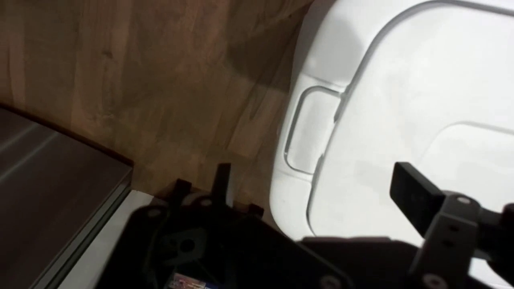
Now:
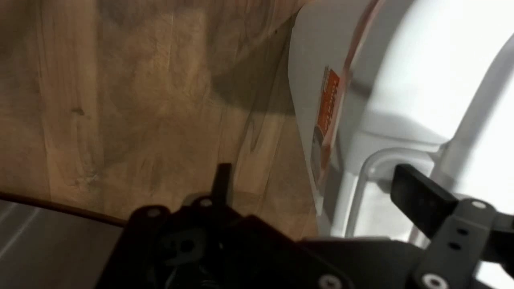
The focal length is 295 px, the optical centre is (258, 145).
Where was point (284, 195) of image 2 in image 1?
[272, 163]
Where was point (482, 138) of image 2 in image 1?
[364, 84]
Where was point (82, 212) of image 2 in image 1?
[94, 144]
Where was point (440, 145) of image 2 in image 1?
[345, 88]
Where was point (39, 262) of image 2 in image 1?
[55, 176]
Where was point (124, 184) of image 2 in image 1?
[135, 126]
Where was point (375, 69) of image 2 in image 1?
[316, 36]
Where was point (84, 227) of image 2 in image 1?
[95, 157]
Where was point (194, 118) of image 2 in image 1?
[206, 79]
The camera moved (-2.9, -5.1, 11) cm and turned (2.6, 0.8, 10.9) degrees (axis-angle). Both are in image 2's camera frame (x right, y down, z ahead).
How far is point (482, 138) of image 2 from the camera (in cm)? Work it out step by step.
In image 1: (364, 84)
Lens distortion: small
With the camera's turn undone = (364, 84) rotated by (-2.6, -0.8, -10.9) degrees = (346, 80)
Parallax in x = 346 − 482 = -136 px
Pixels from centre = 346 − 258 = 88 px
Depth = (focal length × move right − pixels from centre × move ahead) ÷ parallax = (295 × (-2.9) − 88 × 11) ÷ (-136) = (-855.5 − 968) ÷ (-136) = -1823.5 ÷ (-136) = 13.4 cm
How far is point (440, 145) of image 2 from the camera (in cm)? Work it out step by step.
In image 1: (345, 88)
Lens distortion: small
With the camera's turn undone = (345, 88) rotated by (-2.6, -0.8, -10.9) degrees = (329, 87)
Parallax in x = 329 − 440 = -111 px
Pixels from centre = 329 − 258 = 71 px
Depth = (focal length × move right − pixels from centre × move ahead) ÷ parallax = (295 × (-2.9) − 71 × 11) ÷ (-111) = (-855.5 − 781) ÷ (-111) = -1636.5 ÷ (-111) = 14.7 cm
